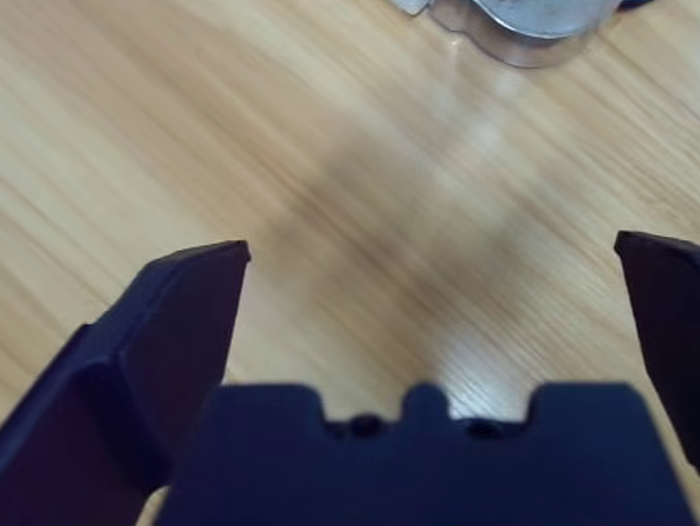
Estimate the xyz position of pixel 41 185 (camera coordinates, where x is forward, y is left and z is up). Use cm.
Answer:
(23.3, 13.0, 3.3)

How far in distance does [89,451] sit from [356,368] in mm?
141

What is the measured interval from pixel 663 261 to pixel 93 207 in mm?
220

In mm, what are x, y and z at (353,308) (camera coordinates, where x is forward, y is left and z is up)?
(214, -2, -19)

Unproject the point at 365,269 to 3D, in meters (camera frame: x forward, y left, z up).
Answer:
(0.215, -0.007, -0.003)

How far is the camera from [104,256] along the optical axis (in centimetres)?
22.7

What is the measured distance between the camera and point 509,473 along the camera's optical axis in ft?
0.153

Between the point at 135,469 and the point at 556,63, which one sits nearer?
the point at 135,469

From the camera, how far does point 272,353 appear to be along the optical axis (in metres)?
0.216

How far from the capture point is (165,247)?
22.5cm

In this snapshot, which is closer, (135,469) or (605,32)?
(135,469)

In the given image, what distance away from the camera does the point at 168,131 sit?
0.753 ft

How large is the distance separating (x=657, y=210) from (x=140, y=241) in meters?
0.224

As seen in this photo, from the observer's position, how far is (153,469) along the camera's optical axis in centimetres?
8.5

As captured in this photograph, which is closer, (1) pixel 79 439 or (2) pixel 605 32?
(1) pixel 79 439

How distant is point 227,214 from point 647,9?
0.210 metres

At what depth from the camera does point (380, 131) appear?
0.220 m

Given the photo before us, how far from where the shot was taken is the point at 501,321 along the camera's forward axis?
8.14 inches

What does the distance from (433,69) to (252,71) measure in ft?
0.262

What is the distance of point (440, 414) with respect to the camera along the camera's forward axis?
0.179 ft

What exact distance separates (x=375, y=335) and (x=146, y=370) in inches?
5.38

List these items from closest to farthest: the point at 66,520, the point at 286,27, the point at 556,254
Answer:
the point at 66,520, the point at 556,254, the point at 286,27

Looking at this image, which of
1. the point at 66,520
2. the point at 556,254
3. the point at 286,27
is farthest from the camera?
the point at 286,27
